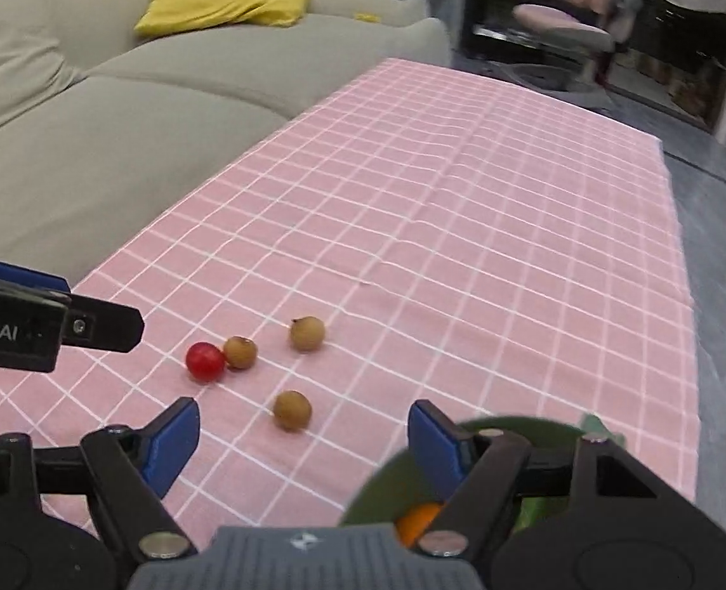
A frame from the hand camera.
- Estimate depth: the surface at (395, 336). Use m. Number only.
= 0.388
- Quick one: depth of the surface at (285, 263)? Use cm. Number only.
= 44.2
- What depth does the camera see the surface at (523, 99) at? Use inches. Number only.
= 32.9
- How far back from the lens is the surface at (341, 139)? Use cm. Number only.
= 63.7
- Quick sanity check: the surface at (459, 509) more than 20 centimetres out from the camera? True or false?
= false
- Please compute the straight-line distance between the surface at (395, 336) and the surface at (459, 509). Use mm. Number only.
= 321
